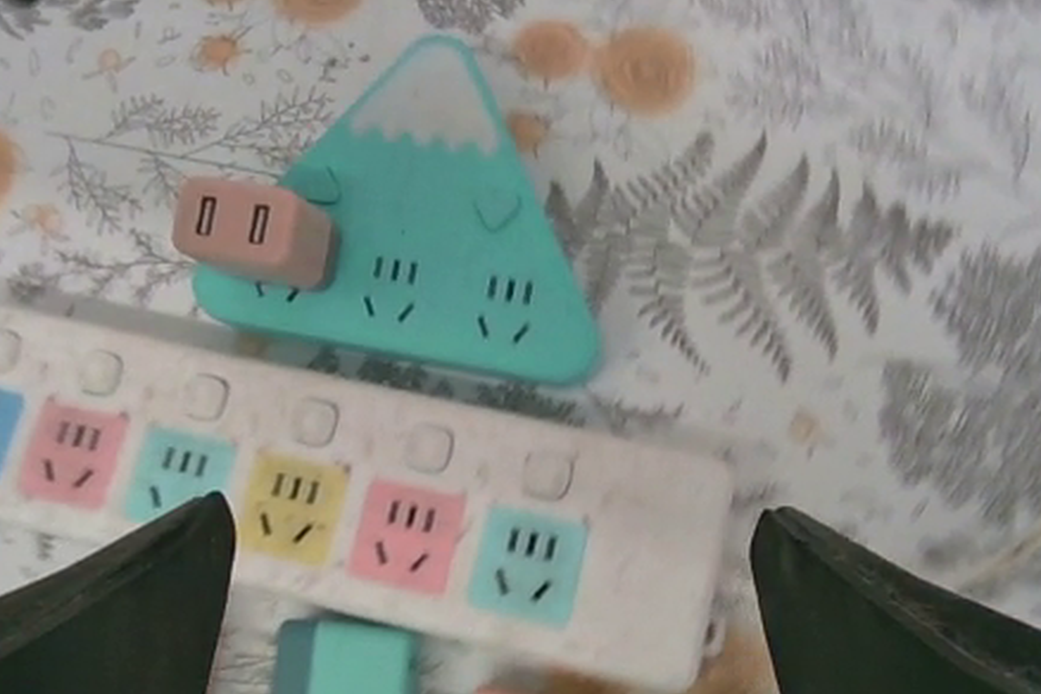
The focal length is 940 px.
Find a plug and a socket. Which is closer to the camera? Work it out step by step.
Plug: at (253, 231), depth ≈ 29.4 cm
Socket: at (428, 243), depth ≈ 33.2 cm
Compare the depths: 29.4 < 33.2
Closer: plug
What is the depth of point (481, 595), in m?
0.31
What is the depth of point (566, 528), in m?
0.31
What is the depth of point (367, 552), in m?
0.32
